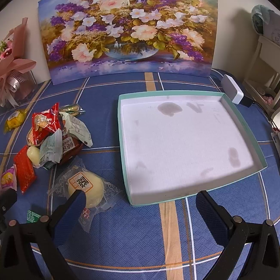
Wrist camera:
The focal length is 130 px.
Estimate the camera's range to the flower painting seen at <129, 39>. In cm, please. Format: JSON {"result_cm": 32.2}
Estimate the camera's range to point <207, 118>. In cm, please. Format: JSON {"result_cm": 28.5}
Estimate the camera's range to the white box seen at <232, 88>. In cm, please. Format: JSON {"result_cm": 31.6}
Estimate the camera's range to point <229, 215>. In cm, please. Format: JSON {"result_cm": 5.9}
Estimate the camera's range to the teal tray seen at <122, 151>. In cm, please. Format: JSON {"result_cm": 21.3}
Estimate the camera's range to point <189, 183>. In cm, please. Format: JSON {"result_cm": 20.2}
